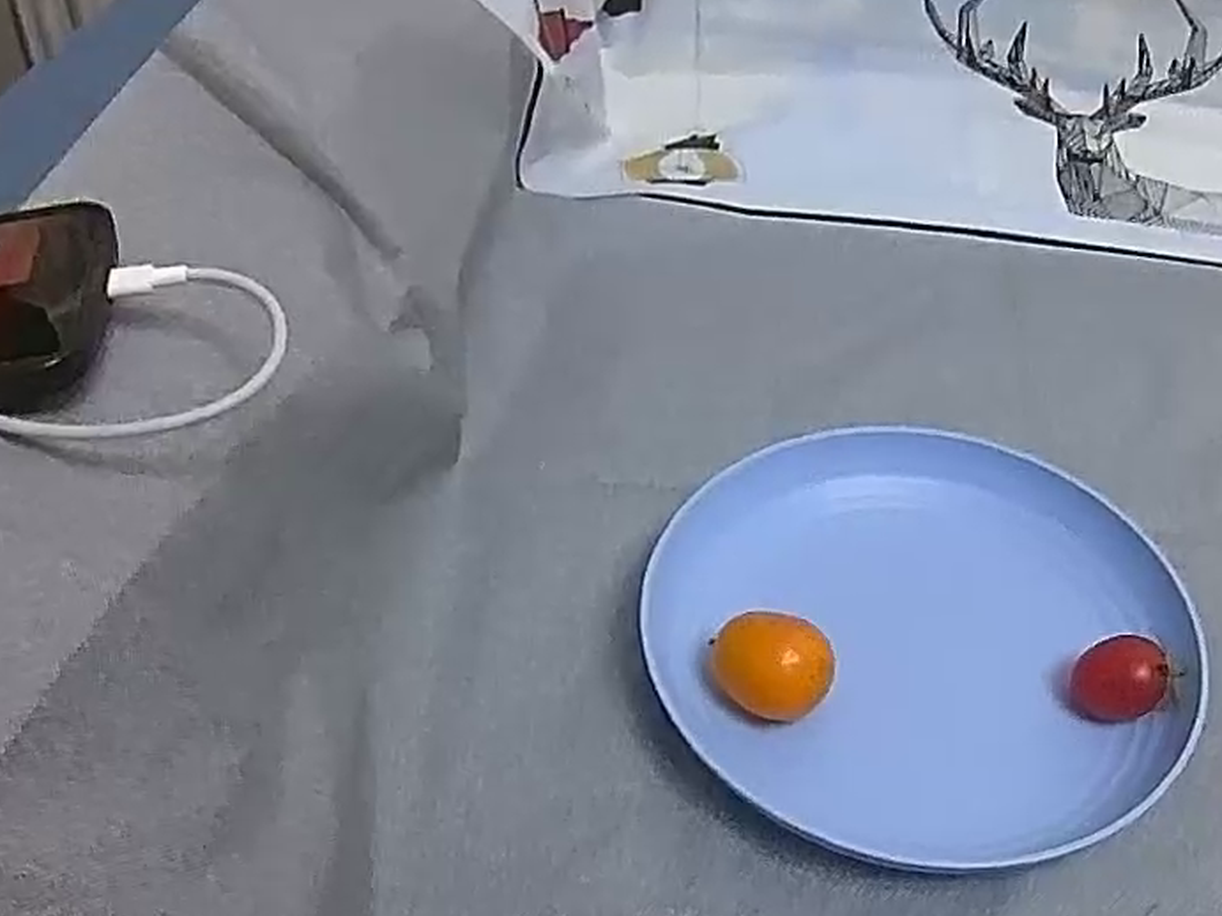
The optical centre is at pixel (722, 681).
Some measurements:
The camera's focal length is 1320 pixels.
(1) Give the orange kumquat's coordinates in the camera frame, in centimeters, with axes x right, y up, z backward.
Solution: (2.8, -0.3, -40.4)
